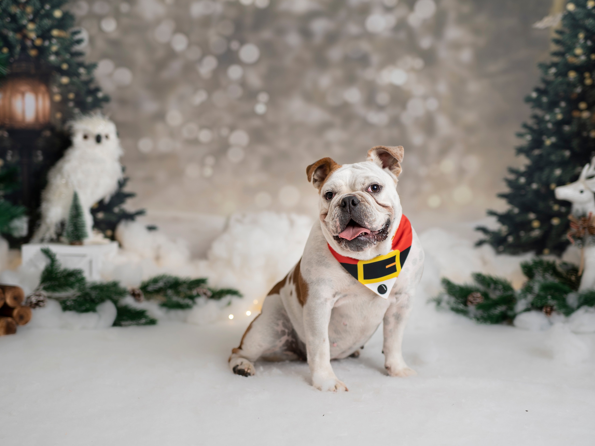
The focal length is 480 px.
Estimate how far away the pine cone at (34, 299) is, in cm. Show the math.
Opposite edges: (25, 299), (47, 299)
Actual size ≈ 12.9 cm
Size in pixels = 47 - 25 = 22 px
Depth = focal length × actual size / size in pixels = 480 × 12.9 / 22 = 281.5 cm
